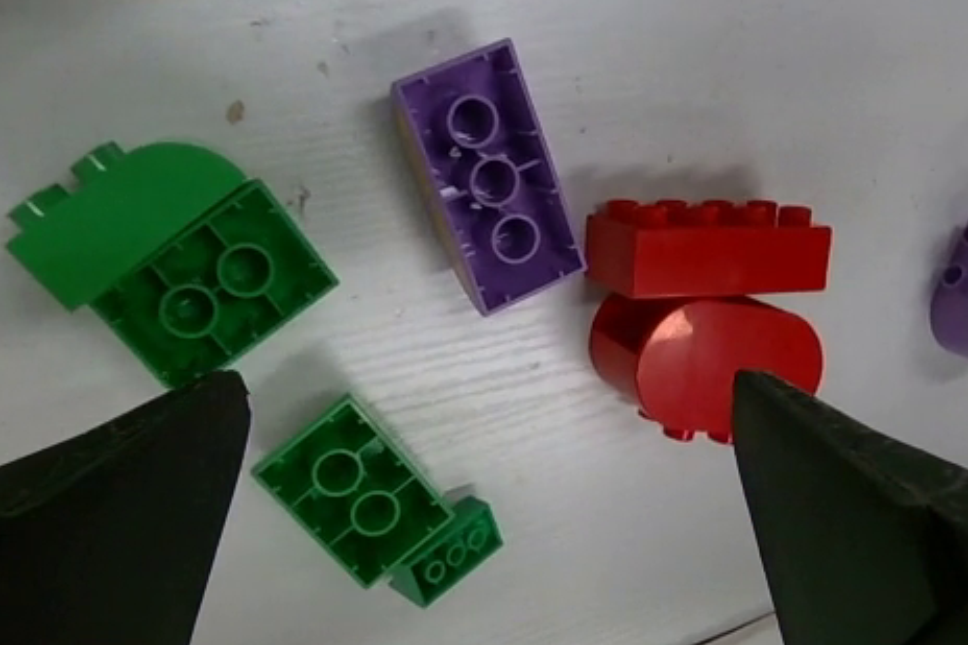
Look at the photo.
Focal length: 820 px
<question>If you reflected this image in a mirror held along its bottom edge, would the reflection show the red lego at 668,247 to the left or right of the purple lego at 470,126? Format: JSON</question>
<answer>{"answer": "right"}</answer>
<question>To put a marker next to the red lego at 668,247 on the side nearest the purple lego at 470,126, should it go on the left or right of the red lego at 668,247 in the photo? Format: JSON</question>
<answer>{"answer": "left"}</answer>
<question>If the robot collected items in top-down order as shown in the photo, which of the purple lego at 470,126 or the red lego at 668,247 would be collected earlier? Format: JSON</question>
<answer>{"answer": "the purple lego"}</answer>
